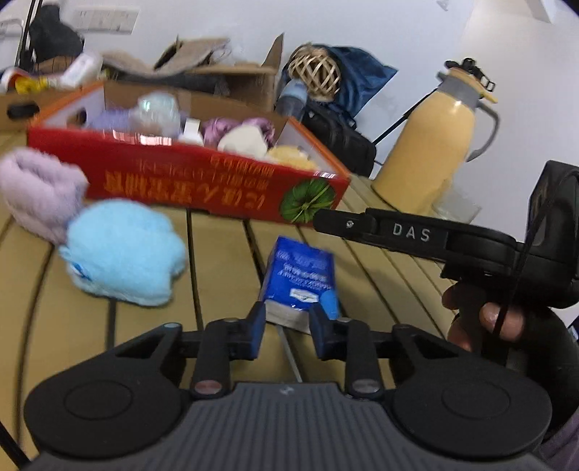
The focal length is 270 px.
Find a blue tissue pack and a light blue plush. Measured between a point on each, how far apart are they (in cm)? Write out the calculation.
Blue tissue pack: at (299, 275), depth ≈ 19.3 cm
Light blue plush: at (123, 250), depth ≈ 13.9 cm
Gap in the image plane ≈ 10.7 cm
Depth gap = 19.3 − 13.9 = 5.4 cm
Distance = √(gap in the image plane² + depth gap²) = √(10.7² + 5.4²) = 12.0 cm
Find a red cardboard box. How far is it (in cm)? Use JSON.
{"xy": [188, 181], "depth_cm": 21.9}
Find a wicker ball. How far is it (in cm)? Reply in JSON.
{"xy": [315, 73], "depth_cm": 75.2}
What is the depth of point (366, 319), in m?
0.22
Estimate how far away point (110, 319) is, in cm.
13.4
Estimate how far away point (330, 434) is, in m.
0.04
